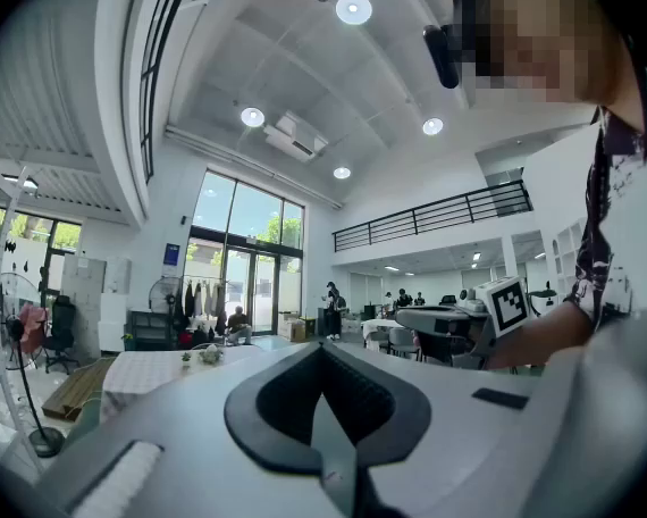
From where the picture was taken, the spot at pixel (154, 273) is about 2.63 meters away.
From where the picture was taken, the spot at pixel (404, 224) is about 4.78 meters away.
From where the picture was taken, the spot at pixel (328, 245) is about 6.49 meters away.
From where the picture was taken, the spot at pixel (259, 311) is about 4.54 meters away.
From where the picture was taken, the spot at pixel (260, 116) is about 2.99 meters away.
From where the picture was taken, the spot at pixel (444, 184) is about 4.07 meters away.
